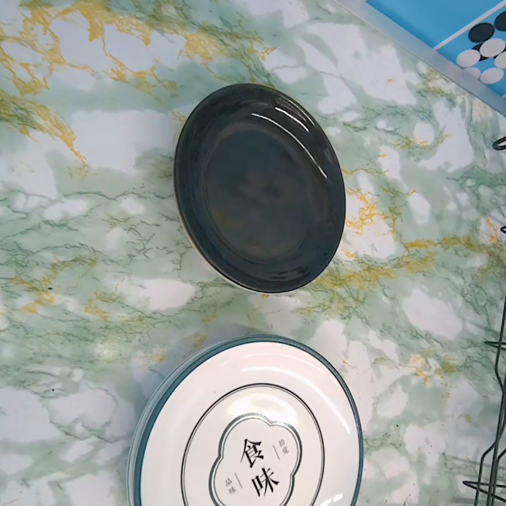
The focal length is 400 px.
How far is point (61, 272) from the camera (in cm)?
28.2
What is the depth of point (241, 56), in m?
0.34
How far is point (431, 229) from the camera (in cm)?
42.6
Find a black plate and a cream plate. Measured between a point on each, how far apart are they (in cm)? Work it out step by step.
Black plate: pixel (260, 194), depth: about 32.5 cm
Cream plate: pixel (245, 468), depth: about 30.2 cm
Difference across the image: about 20.0 cm
Depth difference = 32.5 - 30.2 = 2.3 cm
Total distance = sqrt(difference across the image^2 + depth difference^2) = sqrt(20.0^2 + 2.3^2) = 20.1 cm
